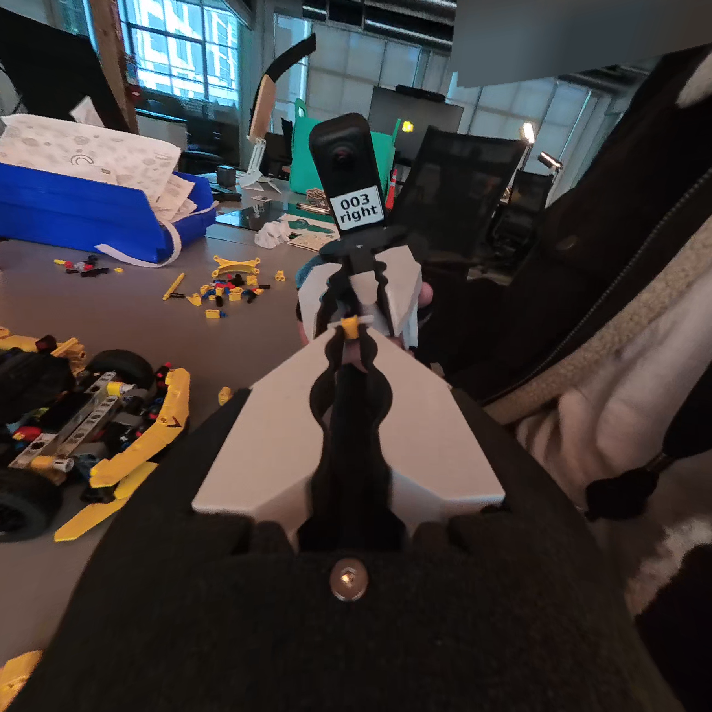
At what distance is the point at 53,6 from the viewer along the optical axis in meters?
3.553

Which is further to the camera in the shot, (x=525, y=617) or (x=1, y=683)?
(x=1, y=683)

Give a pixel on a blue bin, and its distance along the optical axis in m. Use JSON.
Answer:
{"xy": [72, 210], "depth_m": 0.432}

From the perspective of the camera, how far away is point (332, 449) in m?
0.230

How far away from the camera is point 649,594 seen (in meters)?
0.174

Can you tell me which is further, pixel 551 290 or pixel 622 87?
pixel 622 87

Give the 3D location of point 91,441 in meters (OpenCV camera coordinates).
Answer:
(-0.164, 0.053, 0.196)

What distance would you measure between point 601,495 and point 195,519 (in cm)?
28.2

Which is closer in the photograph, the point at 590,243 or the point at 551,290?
the point at 590,243

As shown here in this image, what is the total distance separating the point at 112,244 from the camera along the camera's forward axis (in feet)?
1.518

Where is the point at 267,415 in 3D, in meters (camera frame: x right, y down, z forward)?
(-0.024, 0.016, 0.085)

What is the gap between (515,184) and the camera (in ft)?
10.184

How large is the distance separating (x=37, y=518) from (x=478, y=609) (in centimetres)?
20.8

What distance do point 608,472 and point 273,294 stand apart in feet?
1.388

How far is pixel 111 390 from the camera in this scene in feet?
0.721

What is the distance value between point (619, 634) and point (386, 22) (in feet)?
23.101

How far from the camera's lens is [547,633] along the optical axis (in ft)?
0.144

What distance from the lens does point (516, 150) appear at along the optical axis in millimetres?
998
